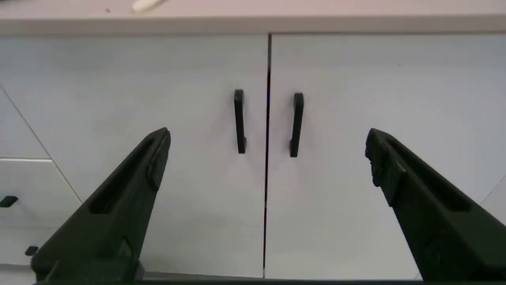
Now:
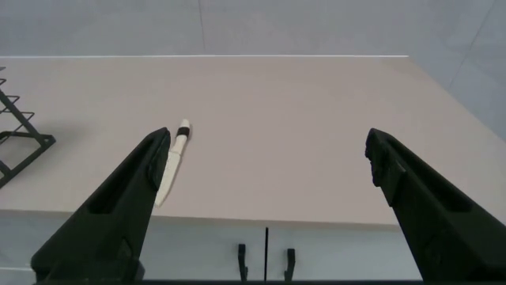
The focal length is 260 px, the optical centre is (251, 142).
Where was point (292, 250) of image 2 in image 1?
[300, 96]
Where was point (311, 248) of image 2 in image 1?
[322, 97]
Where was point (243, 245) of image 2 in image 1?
[240, 92]
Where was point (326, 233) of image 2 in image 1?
[340, 59]
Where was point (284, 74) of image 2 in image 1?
out of view
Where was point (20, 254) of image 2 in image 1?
out of view
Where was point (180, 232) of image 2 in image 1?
[165, 67]
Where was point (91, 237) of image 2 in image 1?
on the gripper
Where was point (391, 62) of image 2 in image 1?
out of view
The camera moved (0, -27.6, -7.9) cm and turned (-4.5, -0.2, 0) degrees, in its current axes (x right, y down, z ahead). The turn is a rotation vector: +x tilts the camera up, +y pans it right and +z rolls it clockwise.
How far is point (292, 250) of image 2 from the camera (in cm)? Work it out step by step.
Same point in image 1: (300, 96)
Lens distortion: small
Corrected for the turn = (300, 96) rotated by (4.5, 0.2, 0) degrees = (302, 75)
Parallax in y = 75 - 250 = -175 px
Pixels from centre = 75 - 142 = -67 px
Depth = (focal length * move down - pixels from centre * move ahead) / parallax = (260 * (-27.6) - (-67) * (-7.9)) / (-175) = (-7176 - 529.3) / (-175) = -7705.3 / (-175) = 44.0 cm
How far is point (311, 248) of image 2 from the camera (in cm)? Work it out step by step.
Same point in image 1: (322, 97)
Lens distortion: small
Corrected for the turn = (322, 97) rotated by (4.5, 0.2, 0) degrees = (324, 76)
Parallax in y = 76 - 248 = -172 px
Pixels from centre = 76 - 142 = -66 px
Depth = (focal length * move down - pixels from centre * move ahead) / parallax = (260 * (-27.6) - (-66) * (-7.9)) / (-172) = (-7176 - 521.4) / (-172) = -7697.4 / (-172) = 44.8 cm
